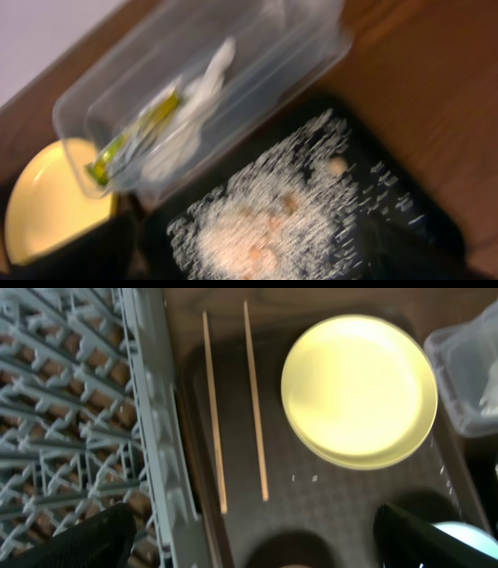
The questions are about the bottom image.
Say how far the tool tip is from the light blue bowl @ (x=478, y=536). ~28.3 centimeters
